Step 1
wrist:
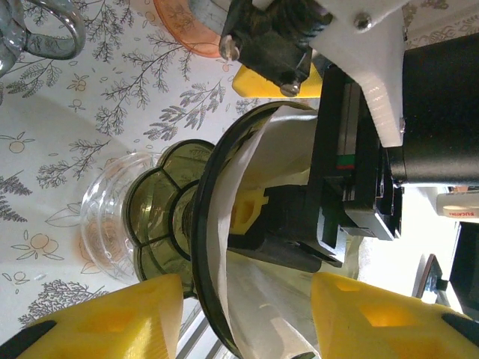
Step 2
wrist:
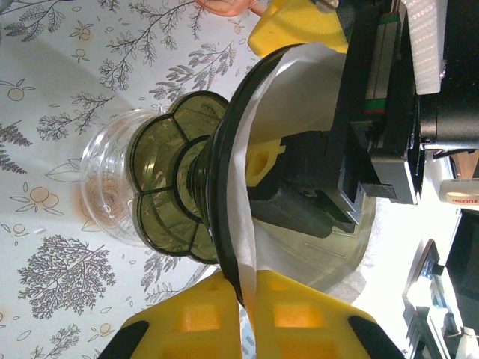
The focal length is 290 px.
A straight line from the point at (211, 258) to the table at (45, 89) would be 16.3 centimeters long.
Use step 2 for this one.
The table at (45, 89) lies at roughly 19.8 centimeters from the camera.
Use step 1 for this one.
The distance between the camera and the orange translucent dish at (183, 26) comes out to 28.4 centimeters.
